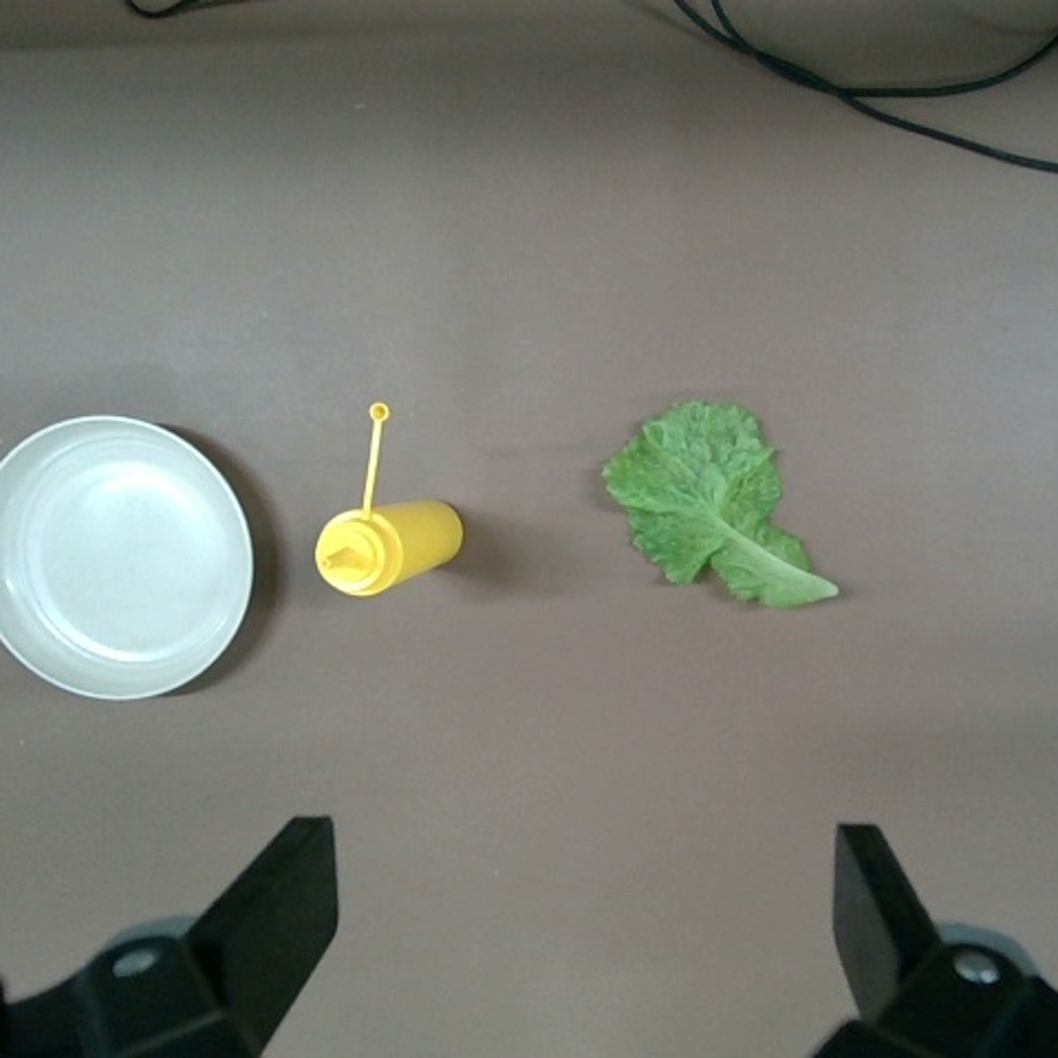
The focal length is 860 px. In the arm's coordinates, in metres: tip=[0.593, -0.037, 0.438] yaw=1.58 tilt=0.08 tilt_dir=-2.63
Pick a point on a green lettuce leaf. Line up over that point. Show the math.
Green lettuce leaf: pixel (695, 483)
Going straight down, the gripper lands at: (651, 585)
Gap right in the picture ≈ 0.031 m
Gap up in the picture ≈ 0.071 m
Picture right, in the arm's axes = (cos(yaw), sin(yaw)) = (cos(1.58), sin(1.58)) = (-0.009, 1.000)
Picture up, in the arm's axes = (-sin(yaw), cos(yaw)) = (-1.000, -0.009)
Move = gap right * picture right + gap up * picture up = 0.031 * (-0.009, 1.000) + 0.071 * (-1.000, -0.009) = (-0.071, 0.030) m
New position = tip + move = (0.593, -0.037) + (-0.071, 0.030) = (0.522, -0.007) m
Distance to move = sqrt((-0.071)^2 + 0.030^2) = 0.077 m
Already lined up (within 0.02 m)? 0.077 >= 0.02, so no
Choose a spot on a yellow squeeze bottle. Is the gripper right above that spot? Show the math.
Yellow squeeze bottle: pixel (371, 549)
Going straight down, the gripper lands at: (651, 585)
Gap right in the picture ≈ -0.145 m
Gap up in the picture ≈ 0.037 m
Picture right, in the arm's axes = (cos(yaw), sin(yaw)) = (cos(1.58), sin(1.58)) = (-0.009, 1.000)
Picture up, in the arm's axes = (-sin(yaw), cos(yaw)) = (-1.000, -0.009)
Move = gap right * picture right + gap up * picture up = -0.145 * (-0.009, 1.000) + 0.037 * (-1.000, -0.009) = (-0.036, -0.145) m
New position = tip + move = (0.593, -0.037) + (-0.036, -0.145) = (0.557, -0.182) m
Distance to move = sqrt((-0.036)^2 + (-0.145)^2) = 0.149 m
Lined up (within 0.02 m)? 0.149 >= 0.02, so no
